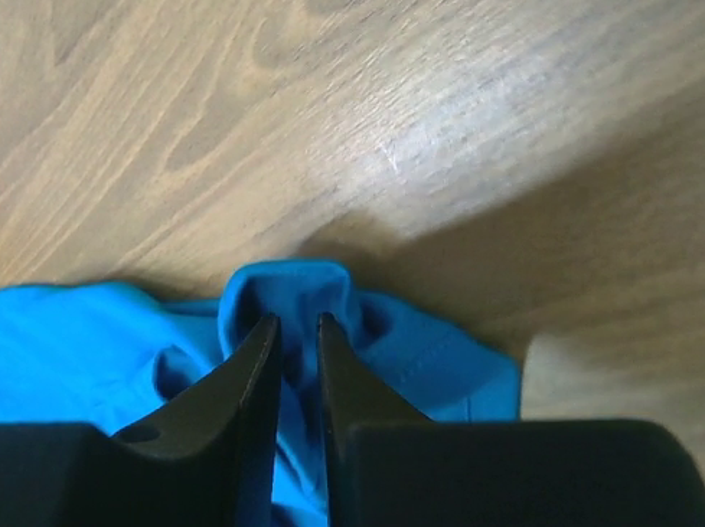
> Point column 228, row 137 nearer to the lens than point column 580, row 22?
No
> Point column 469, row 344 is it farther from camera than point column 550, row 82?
Yes
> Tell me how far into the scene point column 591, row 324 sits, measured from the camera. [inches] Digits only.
5.0
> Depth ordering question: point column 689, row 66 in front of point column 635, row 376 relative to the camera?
Yes
